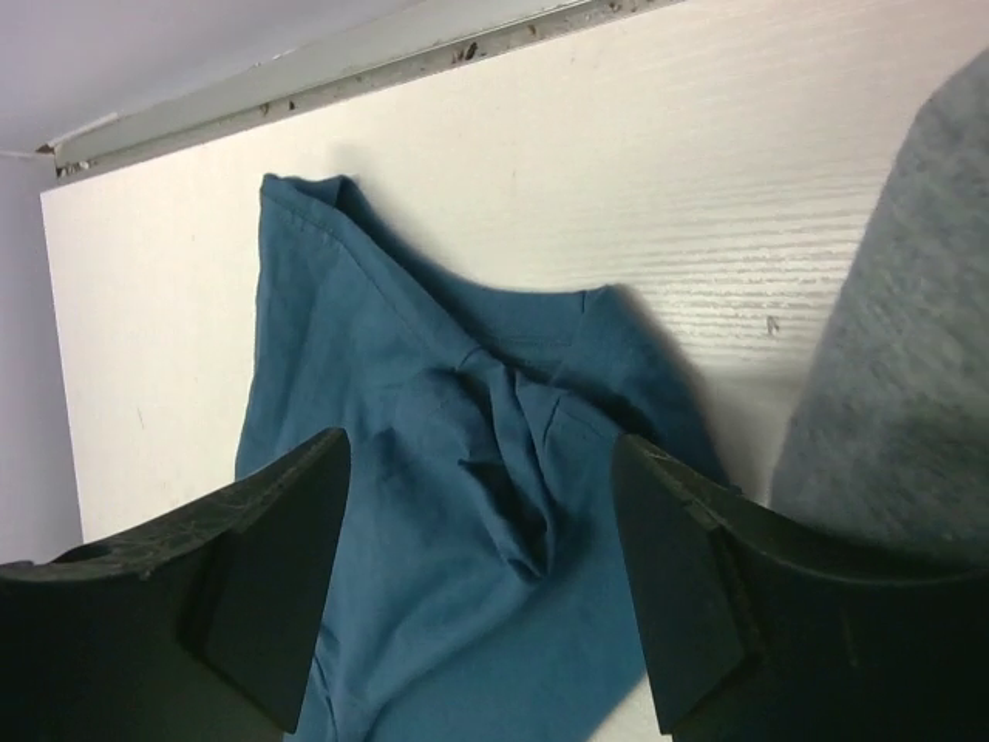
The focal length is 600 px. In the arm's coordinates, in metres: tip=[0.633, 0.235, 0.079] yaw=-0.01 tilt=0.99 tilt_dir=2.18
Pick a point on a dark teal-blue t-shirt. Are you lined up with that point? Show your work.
Dark teal-blue t-shirt: at (479, 622)
Where the gripper would land, going straight down: (599, 413)
Offset right in the image: about -0.047 m
Offset up in the image: about -0.086 m
Image right, in the arm's axes = (cos(yaw), sin(yaw)) = (cos(-0.01), sin(-0.01)) = (1.000, -0.010)
Image up, in the arm's axes = (-sin(yaw), cos(yaw)) = (0.010, 1.000)
Move = offset right * image right + offset up * image up = -0.047 * (1.000, -0.010) + (-0.086) * (0.010, 1.000) = (-0.048, -0.086) m
Target = tip + move = (0.633, 0.235) + (-0.048, -0.086) = (0.585, 0.149) m
Length of the move = sqrt((-0.048)^2 + (-0.086)^2) = 0.098 m
Lined up (within 0.02 m)? 0.098 >= 0.02, so no
